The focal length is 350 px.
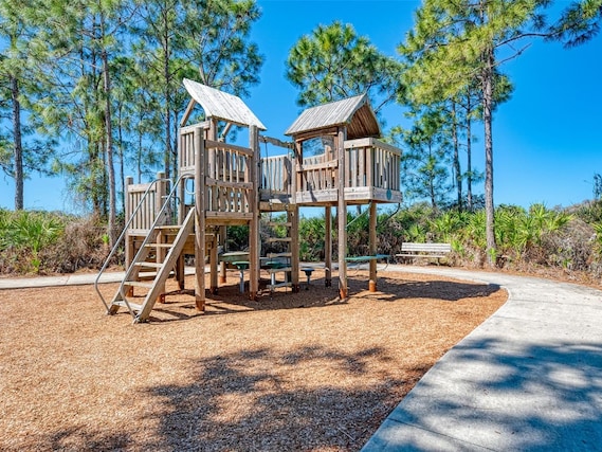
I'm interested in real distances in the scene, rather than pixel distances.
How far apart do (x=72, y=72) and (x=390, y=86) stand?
15.5 meters

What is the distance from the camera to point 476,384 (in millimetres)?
2950

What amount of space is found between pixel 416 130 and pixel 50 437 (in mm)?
21135

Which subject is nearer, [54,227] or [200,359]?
[200,359]

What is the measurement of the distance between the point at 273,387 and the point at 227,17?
18865mm

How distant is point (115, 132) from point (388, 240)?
14.7m

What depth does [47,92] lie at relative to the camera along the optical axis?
17.0m

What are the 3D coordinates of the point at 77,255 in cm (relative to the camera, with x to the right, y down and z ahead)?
(-790, 105, 1264)

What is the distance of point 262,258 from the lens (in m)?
8.29

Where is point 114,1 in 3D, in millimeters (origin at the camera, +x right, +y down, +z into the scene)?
(-6690, -8071, 12810)

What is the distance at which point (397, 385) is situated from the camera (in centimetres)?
305

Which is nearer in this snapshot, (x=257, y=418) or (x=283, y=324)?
(x=257, y=418)

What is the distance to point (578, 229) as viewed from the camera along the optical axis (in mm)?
10765

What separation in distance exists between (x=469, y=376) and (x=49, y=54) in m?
16.7

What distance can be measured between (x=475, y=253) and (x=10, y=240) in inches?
625

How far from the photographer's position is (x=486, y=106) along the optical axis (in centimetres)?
1267

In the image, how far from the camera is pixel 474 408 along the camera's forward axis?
257 centimetres

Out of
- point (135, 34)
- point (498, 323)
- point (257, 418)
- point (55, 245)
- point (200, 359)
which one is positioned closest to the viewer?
point (257, 418)

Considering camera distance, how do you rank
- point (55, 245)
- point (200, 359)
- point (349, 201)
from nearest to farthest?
point (200, 359), point (349, 201), point (55, 245)

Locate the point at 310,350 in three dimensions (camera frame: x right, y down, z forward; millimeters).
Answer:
(112, 1426, 4042)

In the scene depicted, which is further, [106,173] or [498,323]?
[106,173]

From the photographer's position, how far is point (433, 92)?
12876mm

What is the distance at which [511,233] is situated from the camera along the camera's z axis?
39.2 ft
